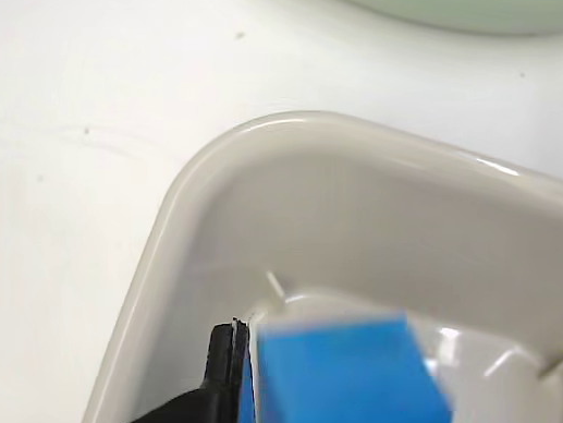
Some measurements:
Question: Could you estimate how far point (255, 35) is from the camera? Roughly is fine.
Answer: about 14 in

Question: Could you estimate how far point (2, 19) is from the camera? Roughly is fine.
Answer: about 14 in

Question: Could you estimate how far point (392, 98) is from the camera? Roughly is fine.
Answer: about 14 in

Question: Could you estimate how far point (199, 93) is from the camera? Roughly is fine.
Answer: about 14 in

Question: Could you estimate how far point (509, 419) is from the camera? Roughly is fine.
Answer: about 11 in

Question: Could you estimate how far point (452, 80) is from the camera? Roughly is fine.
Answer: about 14 in

